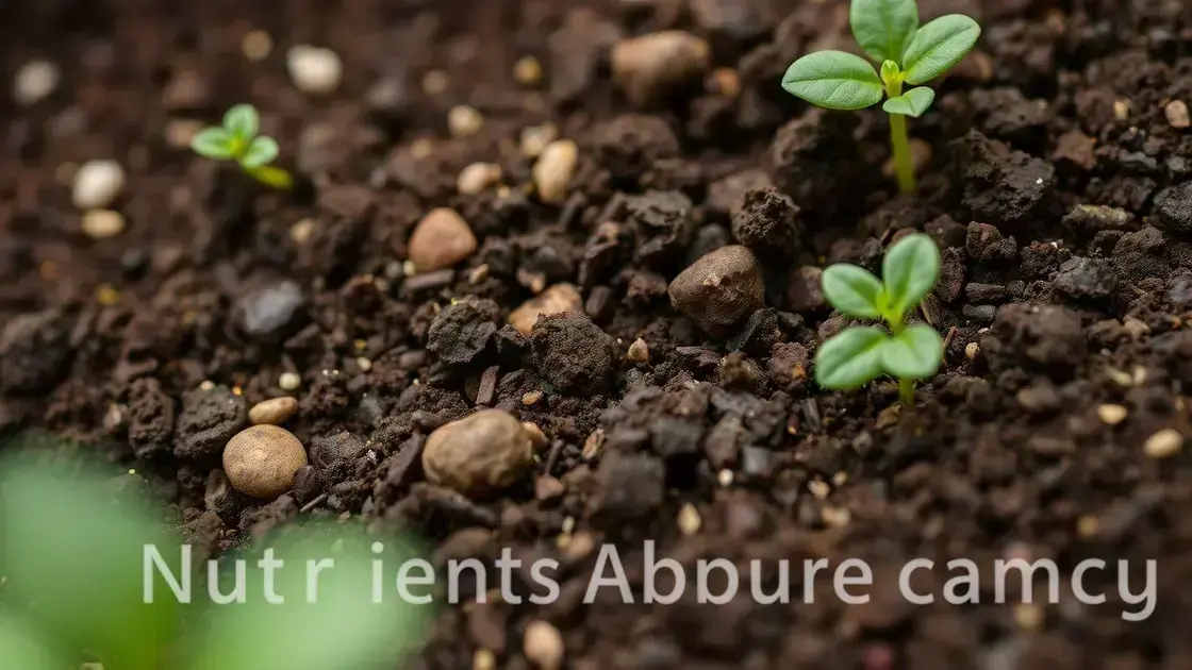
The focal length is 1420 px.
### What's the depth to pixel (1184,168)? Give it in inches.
8.1

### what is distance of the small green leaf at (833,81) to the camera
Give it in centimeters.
20.1

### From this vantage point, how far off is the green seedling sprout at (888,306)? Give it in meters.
0.185

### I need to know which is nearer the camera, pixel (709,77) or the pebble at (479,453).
pebble at (479,453)

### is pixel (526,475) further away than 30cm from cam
nope

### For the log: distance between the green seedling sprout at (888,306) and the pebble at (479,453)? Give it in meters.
0.057

